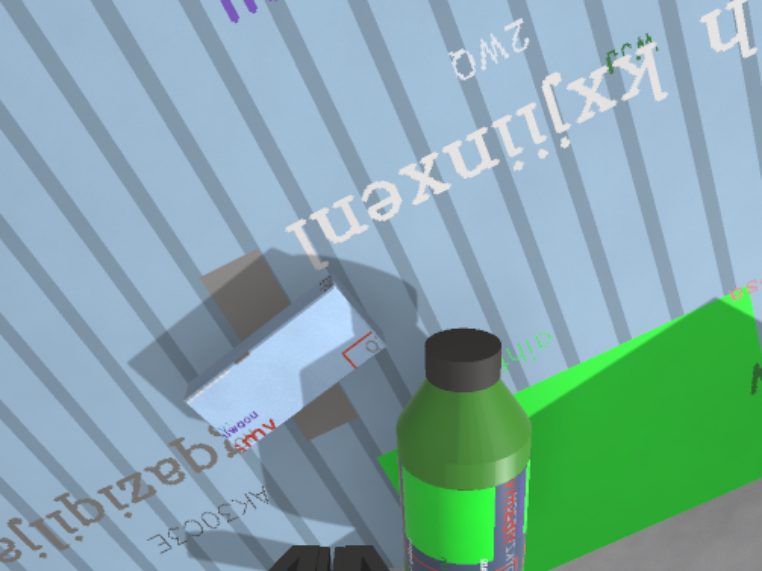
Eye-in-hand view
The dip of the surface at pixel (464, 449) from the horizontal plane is 34°.
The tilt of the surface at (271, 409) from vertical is 90°.
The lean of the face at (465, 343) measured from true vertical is 0°.
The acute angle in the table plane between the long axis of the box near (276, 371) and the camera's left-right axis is 37°.
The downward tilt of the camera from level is 68°.
